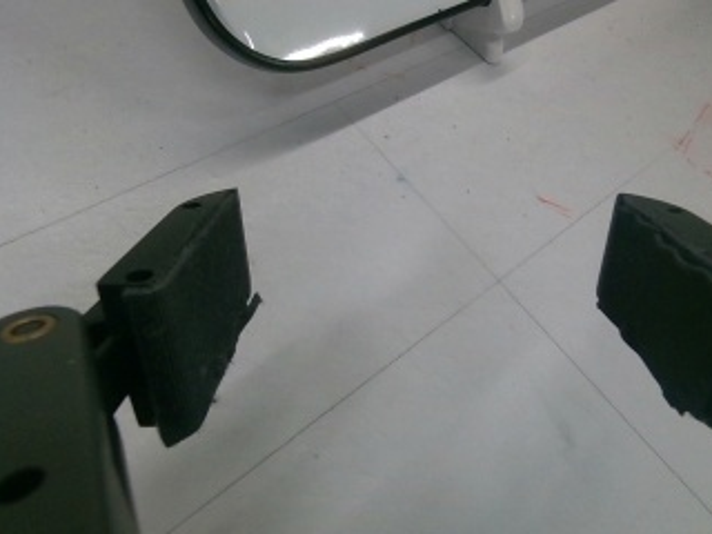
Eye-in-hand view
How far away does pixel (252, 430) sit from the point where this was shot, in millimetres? Around 129 millimetres.
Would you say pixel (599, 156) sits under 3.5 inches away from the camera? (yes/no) No.
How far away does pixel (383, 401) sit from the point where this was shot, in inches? Around 5 inches.
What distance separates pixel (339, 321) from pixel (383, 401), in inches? Around 1 inch.
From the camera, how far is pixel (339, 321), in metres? Around 0.15 metres.
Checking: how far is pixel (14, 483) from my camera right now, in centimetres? Around 5 centimetres.
